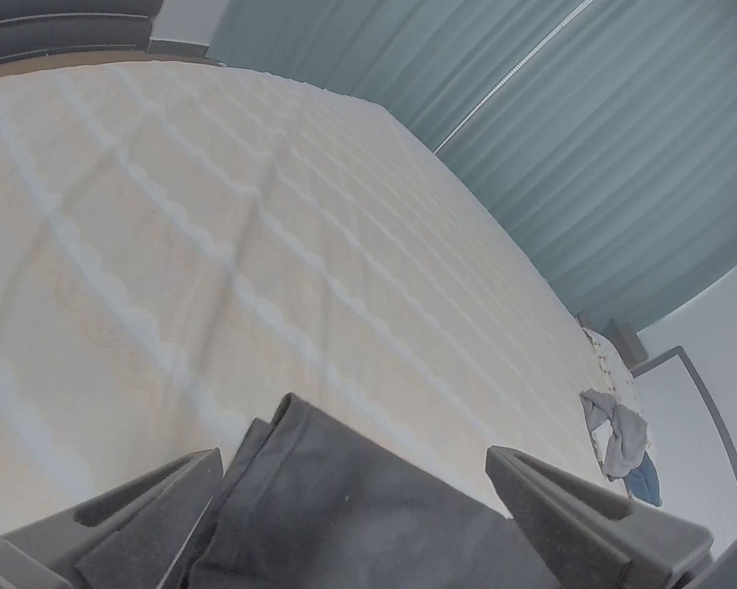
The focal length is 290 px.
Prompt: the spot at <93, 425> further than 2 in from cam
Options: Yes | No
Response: Yes

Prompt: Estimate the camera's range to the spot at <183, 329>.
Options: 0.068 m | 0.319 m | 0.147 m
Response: 0.147 m

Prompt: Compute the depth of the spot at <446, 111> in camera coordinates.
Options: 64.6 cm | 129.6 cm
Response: 129.6 cm

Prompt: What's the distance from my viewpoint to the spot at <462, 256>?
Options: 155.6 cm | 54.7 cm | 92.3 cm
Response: 54.7 cm

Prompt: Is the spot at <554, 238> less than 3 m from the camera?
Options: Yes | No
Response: Yes

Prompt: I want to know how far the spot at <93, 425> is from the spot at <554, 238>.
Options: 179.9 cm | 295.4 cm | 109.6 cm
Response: 179.9 cm

